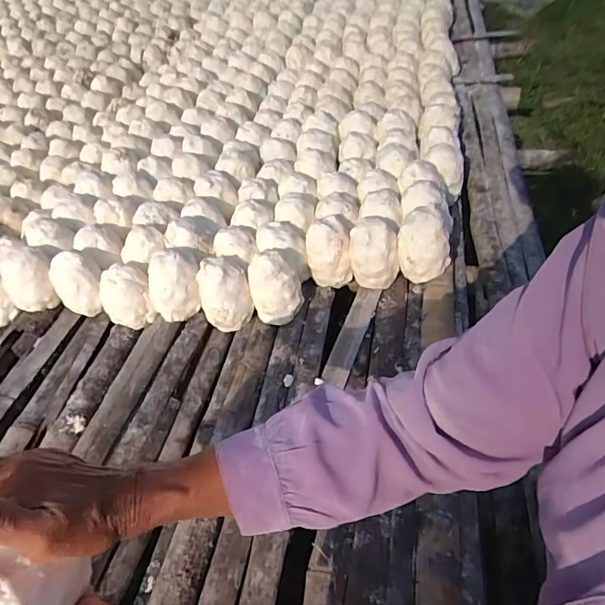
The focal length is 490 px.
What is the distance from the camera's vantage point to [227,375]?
71.6 cm

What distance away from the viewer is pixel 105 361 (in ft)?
2.411

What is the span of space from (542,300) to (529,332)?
0.020 metres

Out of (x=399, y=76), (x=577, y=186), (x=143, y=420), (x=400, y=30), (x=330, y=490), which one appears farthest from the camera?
(x=577, y=186)

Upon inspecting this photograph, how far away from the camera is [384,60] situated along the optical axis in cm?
117.2

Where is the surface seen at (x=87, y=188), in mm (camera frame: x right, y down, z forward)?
(-387, -206, 884)

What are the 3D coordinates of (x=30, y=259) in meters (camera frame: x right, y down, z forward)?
(-0.411, -0.065, 0.740)

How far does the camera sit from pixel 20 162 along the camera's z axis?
97.5cm

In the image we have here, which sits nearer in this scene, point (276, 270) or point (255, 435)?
point (255, 435)

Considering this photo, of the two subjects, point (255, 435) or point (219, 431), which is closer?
point (255, 435)

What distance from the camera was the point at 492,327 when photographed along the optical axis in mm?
323

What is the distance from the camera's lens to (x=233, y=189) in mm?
892

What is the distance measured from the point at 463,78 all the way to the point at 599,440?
3.812 ft

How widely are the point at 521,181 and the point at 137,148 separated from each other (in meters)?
0.759

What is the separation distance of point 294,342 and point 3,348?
0.443 meters

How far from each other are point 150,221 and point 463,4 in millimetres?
1262

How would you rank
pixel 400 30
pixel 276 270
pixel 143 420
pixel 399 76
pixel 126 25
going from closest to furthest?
pixel 143 420 → pixel 276 270 → pixel 399 76 → pixel 400 30 → pixel 126 25

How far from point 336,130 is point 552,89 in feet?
5.890

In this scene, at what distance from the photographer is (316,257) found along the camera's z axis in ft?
2.533

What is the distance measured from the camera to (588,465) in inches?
9.99

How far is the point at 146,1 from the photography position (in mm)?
1584

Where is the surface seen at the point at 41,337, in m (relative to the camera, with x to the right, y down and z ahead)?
(-0.409, 0.055, 0.768)
